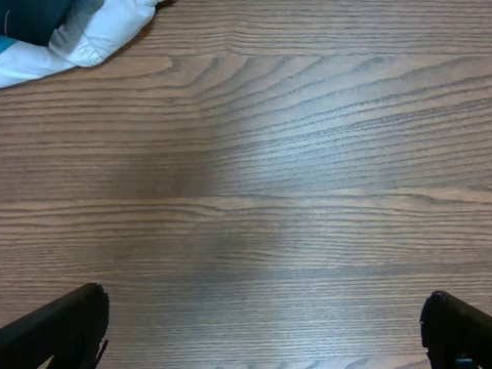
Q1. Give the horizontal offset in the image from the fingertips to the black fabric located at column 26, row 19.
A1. 154 millimetres to the left

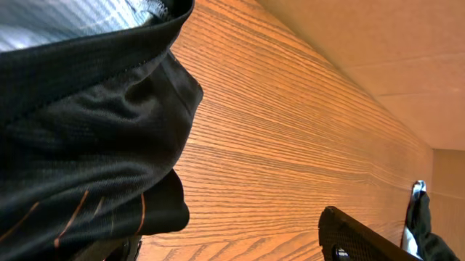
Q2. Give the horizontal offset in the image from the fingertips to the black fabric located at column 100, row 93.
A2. 79 millimetres to the left

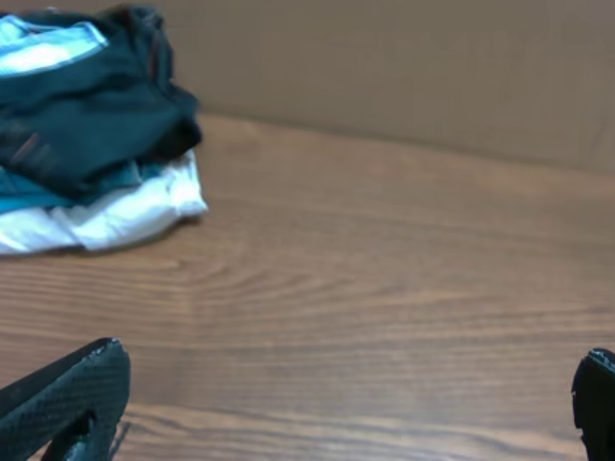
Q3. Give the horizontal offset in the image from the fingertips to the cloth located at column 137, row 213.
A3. 168 millimetres to the left

